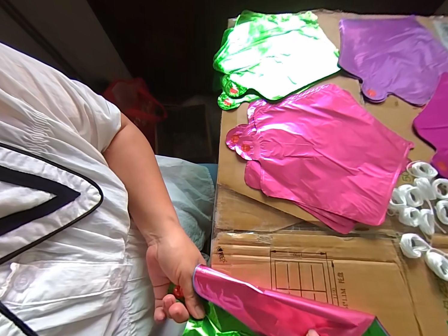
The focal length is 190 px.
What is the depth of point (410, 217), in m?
0.26
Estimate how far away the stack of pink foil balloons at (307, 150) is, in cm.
31.3
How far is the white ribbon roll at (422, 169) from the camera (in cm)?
28.5
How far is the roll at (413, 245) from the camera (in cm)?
25.0
